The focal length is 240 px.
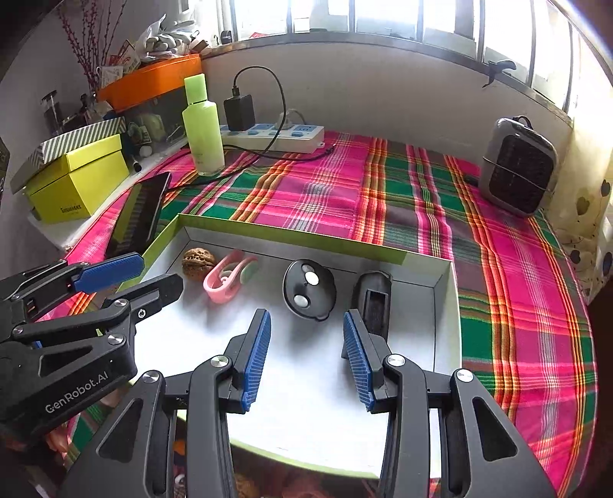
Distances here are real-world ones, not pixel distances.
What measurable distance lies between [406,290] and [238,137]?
0.359 m

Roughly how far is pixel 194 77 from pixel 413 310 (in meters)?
0.358

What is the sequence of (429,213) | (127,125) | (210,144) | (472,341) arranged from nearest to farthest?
(472,341)
(429,213)
(210,144)
(127,125)

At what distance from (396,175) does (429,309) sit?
0.692 ft

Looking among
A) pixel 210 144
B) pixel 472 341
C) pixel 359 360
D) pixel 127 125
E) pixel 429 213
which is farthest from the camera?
pixel 127 125

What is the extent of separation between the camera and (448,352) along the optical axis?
121 millimetres

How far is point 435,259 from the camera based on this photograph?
153 millimetres

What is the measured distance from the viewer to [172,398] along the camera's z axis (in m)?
0.061

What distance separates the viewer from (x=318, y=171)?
30.1 centimetres

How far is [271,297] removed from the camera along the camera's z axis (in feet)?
0.586

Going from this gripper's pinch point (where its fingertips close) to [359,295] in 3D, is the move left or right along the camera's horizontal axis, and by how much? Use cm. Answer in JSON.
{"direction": "right", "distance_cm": 3.6}

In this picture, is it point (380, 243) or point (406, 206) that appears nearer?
point (380, 243)

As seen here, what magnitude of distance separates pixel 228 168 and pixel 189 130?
0.090 meters

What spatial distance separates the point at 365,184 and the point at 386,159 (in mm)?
94

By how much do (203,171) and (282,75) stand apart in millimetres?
319

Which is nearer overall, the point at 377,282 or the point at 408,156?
the point at 377,282

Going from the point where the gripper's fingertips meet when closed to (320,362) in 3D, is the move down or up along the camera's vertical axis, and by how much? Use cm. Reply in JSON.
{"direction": "down", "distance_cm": 3.3}

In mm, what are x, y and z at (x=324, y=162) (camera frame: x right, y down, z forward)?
(29, -140, 328)

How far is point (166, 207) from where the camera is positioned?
0.272m

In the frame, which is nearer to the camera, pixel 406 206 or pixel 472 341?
pixel 472 341

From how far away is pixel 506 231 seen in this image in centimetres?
22.6

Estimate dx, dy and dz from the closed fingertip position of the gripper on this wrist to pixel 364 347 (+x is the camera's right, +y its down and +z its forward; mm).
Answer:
(22, -1, -43)

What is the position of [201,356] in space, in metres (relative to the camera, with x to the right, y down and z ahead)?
(-0.074, 0.071, 0.147)

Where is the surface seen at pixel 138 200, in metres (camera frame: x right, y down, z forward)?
(-0.239, -0.082, 0.270)

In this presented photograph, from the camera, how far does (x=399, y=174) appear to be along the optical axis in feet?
0.999

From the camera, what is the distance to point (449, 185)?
0.952ft

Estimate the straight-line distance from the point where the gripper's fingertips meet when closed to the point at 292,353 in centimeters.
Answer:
3.5
